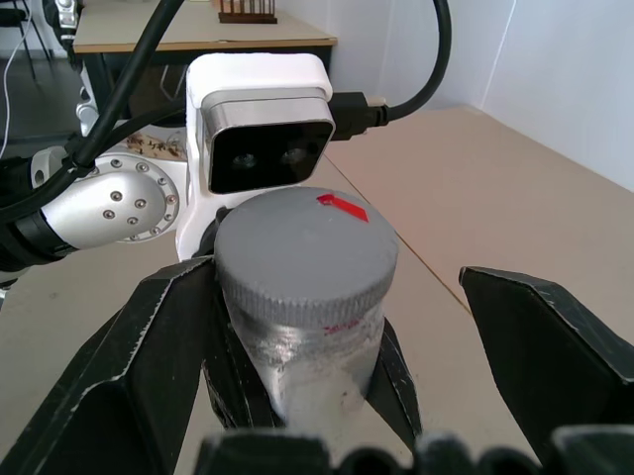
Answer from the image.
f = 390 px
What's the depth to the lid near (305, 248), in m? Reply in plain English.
Relative to the camera, the lid near (305, 248) sits at a depth of 0.096 meters.

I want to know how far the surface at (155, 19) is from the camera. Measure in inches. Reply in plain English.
The range from the camera to the surface at (155, 19) is 4.7 inches.

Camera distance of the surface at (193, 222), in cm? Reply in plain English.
Along the camera's viewing axis, the surface at (193, 222) is 15.6 centimeters out.

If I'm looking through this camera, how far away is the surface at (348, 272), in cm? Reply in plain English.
Relative to the camera, the surface at (348, 272) sits at a depth of 8.8 centimeters.

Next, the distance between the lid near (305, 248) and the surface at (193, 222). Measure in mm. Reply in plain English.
The surface at (193, 222) lies at a distance from the lid near (305, 248) of about 76 millimeters.

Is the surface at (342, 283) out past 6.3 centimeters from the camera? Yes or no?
yes

